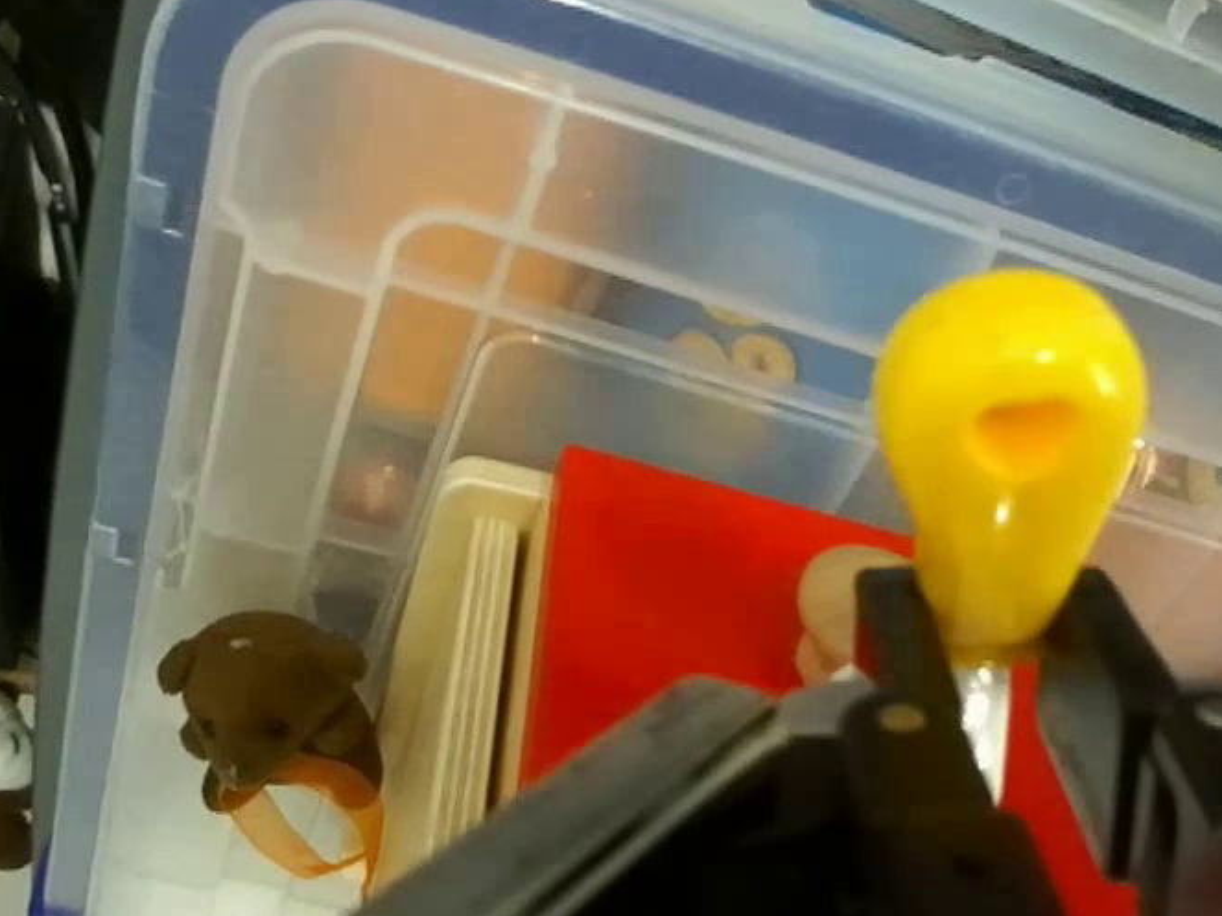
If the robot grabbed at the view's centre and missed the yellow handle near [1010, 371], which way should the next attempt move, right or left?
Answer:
Right.
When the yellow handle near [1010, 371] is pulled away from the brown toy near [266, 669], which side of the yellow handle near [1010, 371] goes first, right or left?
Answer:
Right.
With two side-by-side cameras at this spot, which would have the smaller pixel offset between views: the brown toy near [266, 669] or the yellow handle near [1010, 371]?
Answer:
The brown toy.
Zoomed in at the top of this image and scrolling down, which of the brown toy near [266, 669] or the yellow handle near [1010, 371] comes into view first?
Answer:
The yellow handle.
